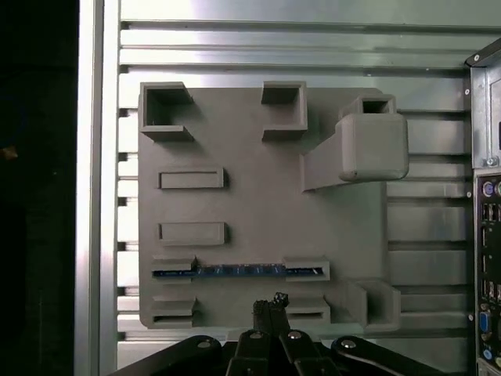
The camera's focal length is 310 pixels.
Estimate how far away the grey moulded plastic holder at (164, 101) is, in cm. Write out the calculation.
Real size ≈ 4.6 cm
Edge pixels: (165, 83), (165, 141)
Size in the image = 141 - 83 = 58 px
Distance from the camera = focal length * real size / size in the image = 310 * 4.6 / 58 = 24.6 cm
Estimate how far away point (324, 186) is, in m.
0.20
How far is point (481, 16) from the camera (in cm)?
28.5
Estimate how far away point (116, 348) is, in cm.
27.0
